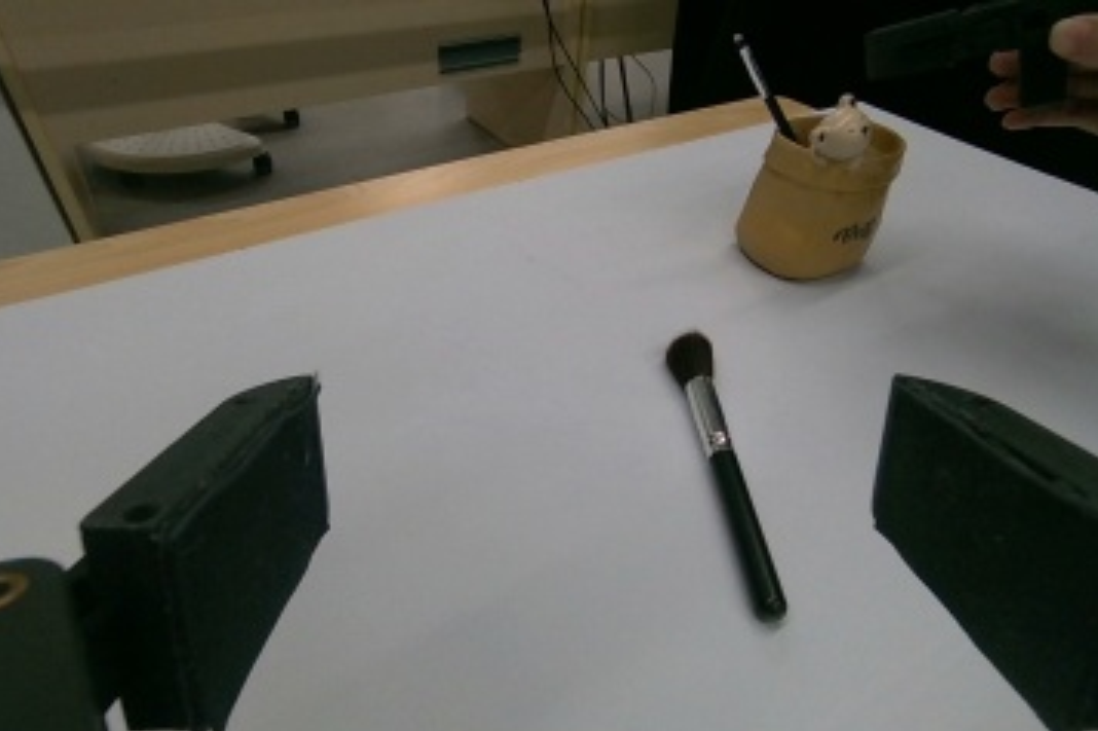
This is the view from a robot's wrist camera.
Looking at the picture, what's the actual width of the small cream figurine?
~2.8 centimeters
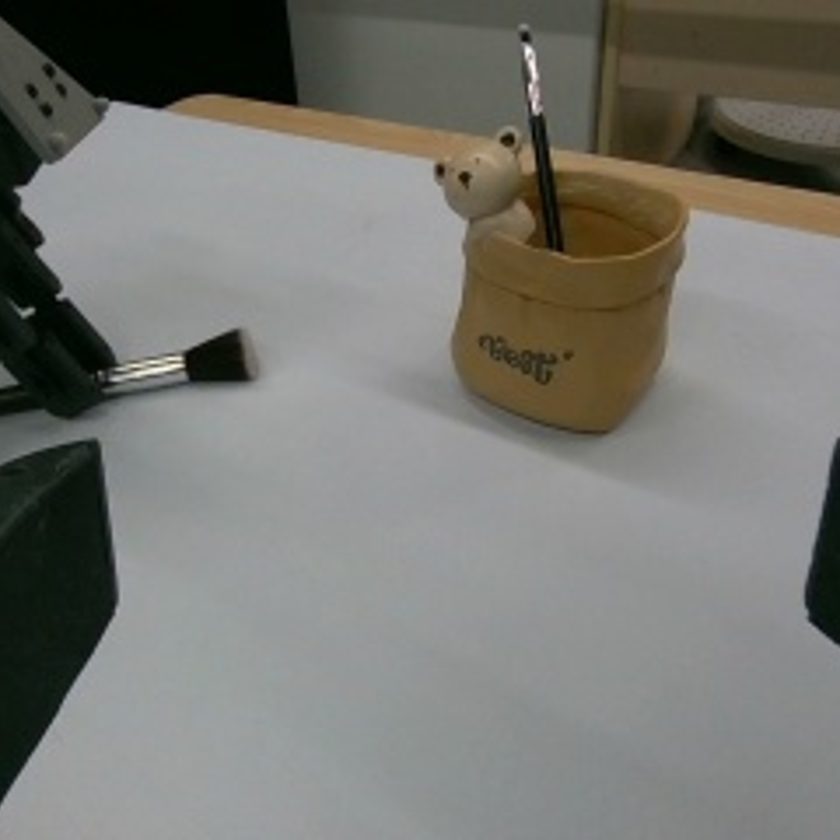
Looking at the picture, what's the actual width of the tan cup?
~7.2 centimeters
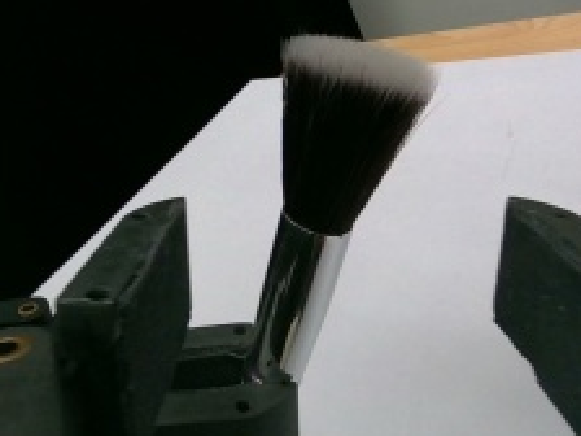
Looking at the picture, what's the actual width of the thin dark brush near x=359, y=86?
~2.0 centimeters
